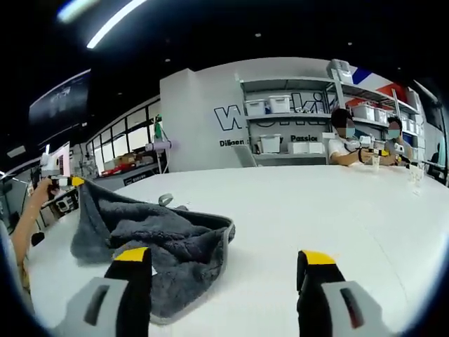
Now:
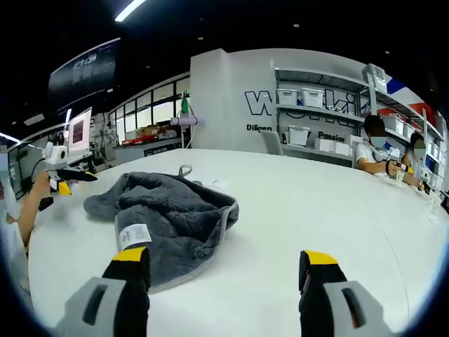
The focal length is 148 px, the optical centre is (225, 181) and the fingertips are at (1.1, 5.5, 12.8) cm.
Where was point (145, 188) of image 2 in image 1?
[134, 221]
